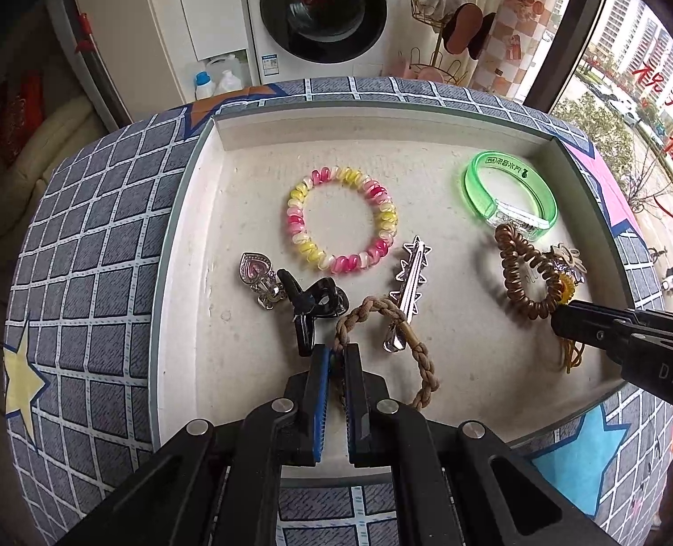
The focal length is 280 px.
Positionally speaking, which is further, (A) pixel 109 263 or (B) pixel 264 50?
(B) pixel 264 50

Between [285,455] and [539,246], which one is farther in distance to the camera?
[539,246]

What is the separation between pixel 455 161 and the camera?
184mm

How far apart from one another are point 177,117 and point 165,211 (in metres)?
0.124

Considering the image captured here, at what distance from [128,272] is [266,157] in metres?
0.127

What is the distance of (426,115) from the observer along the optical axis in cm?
17.0

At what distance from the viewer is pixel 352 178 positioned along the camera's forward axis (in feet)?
0.541

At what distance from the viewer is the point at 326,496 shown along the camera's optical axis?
102 millimetres

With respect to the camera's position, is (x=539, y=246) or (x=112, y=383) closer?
(x=112, y=383)

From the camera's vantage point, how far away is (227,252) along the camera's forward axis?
5.96 inches

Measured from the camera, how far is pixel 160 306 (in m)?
0.108

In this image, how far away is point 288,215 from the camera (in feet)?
0.496

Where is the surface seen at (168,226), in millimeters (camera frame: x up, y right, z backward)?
(25, -87, -122)

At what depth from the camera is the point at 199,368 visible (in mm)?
125

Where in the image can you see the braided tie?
(424, 369)

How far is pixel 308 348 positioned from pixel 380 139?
6.23 inches

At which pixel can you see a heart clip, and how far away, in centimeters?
(258, 280), 13.9 centimeters

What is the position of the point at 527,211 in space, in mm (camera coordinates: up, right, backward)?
(48, 144, -168)

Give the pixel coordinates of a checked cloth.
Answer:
(94,253)

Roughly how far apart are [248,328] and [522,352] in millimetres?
153
